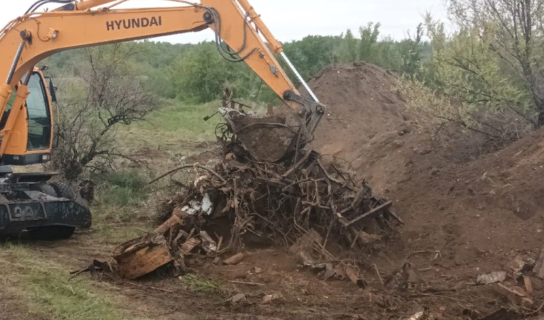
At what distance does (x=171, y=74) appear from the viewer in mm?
31406

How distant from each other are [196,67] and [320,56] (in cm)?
819

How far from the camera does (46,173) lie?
8969 millimetres

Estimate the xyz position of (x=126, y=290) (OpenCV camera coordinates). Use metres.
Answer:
(-1.50, 1.35, 6.20)

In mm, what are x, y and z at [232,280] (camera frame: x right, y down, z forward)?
(-422, 1301, 6457)

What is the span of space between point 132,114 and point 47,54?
4012mm

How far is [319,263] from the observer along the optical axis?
6.78 meters

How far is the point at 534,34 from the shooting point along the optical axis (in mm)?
8922

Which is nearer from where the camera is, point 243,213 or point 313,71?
point 243,213

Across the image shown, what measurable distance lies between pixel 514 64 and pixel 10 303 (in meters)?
7.73

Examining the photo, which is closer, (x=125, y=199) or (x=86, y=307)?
(x=86, y=307)

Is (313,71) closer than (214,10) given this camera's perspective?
No

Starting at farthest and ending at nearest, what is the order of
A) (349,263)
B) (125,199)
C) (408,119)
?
(408,119)
(125,199)
(349,263)

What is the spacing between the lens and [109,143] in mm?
12125

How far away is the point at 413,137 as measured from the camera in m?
11.7

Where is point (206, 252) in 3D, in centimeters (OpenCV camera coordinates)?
(-80, 113, 734)

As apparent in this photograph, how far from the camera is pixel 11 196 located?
8078mm

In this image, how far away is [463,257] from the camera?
6.76 m

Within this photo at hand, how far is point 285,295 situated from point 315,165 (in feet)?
7.09

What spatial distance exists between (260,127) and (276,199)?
37.0 inches

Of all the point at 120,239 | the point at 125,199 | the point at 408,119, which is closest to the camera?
the point at 120,239

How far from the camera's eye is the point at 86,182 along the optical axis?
33.7ft

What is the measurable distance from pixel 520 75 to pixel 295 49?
14.6 meters
